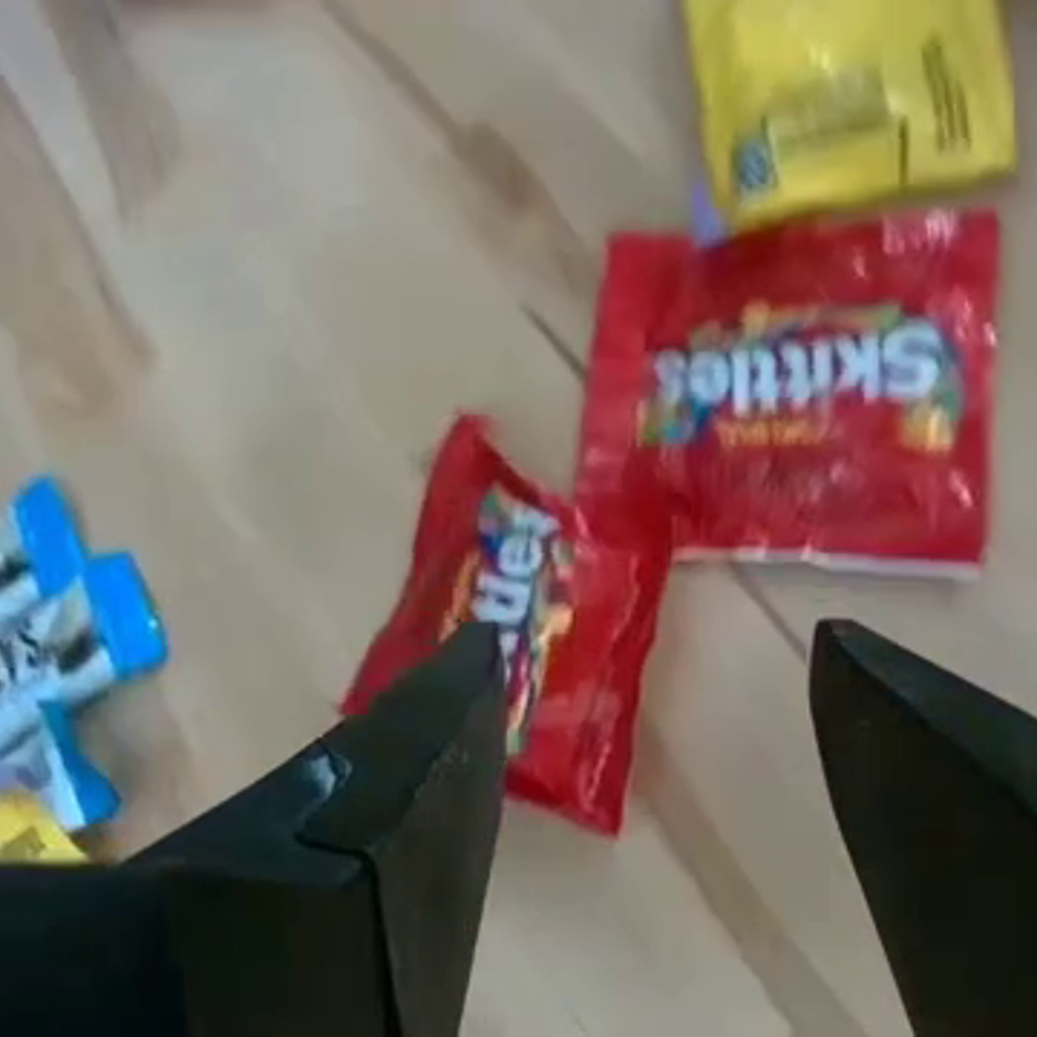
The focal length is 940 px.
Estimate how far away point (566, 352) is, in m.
0.22
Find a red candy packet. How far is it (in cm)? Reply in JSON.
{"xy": [537, 574], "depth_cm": 19.2}
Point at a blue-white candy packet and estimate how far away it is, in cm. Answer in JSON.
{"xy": [84, 643], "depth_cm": 23.5}
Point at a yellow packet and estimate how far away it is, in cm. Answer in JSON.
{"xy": [859, 90], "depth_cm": 18.5}
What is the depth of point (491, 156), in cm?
23.5
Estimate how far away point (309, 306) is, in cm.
24.5
